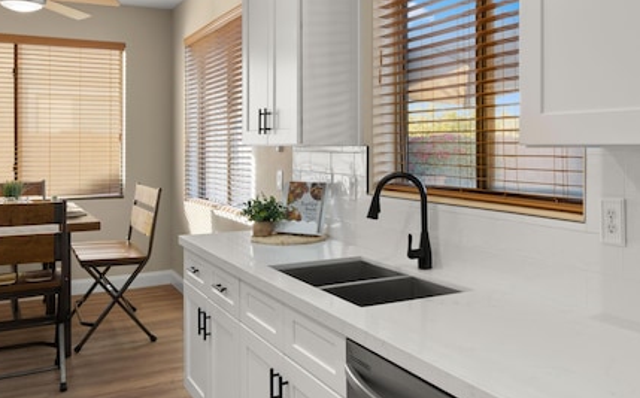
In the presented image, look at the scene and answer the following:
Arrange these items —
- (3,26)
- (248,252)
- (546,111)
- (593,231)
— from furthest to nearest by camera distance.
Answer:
1. (3,26)
2. (248,252)
3. (593,231)
4. (546,111)

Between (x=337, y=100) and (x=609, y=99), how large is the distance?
141 centimetres

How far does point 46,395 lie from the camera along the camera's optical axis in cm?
296

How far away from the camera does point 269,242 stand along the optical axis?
258 cm

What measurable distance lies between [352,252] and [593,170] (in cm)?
103

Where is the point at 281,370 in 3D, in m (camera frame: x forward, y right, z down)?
(1.85, -0.12, 0.54)

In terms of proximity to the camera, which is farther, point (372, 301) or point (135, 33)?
point (135, 33)

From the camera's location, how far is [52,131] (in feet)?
15.8

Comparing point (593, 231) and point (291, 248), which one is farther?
point (291, 248)

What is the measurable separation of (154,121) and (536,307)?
13.9ft

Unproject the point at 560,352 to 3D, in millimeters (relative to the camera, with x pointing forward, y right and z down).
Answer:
(1294, 500, 321)

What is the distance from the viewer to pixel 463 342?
1.34 m

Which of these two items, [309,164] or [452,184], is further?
[309,164]

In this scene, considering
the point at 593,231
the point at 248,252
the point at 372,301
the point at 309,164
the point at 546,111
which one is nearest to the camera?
the point at 546,111

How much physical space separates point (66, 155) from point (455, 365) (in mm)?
4476

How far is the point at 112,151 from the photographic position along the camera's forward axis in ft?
16.7

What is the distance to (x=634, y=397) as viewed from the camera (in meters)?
1.08

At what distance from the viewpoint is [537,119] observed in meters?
1.40

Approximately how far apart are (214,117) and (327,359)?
3.12 m

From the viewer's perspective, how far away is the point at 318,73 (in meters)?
2.48

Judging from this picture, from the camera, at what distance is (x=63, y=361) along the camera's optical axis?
3083mm

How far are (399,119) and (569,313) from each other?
1.08m

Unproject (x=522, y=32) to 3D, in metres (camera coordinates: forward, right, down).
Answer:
(1.42, 0.48, -0.40)
